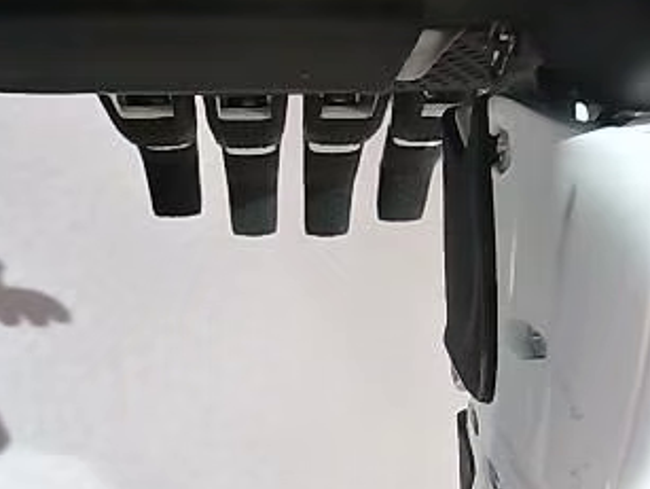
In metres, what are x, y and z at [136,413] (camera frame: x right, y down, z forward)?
(-0.162, 0.145, 0.571)

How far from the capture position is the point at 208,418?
1.993ft

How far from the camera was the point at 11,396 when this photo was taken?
515 millimetres

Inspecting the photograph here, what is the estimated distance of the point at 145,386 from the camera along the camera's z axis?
57.9cm

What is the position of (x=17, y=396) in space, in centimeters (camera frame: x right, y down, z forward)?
(-24.0, 11.9, 51.9)

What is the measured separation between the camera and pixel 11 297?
52.8cm

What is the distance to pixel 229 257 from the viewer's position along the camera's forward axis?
0.647 metres

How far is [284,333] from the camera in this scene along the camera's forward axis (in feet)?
2.198

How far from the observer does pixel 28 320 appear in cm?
53.3

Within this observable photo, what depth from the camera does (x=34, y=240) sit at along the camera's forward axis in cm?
54.6

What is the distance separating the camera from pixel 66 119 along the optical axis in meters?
0.579

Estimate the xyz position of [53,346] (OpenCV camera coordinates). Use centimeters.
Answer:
(-22.0, 8.3, 54.1)
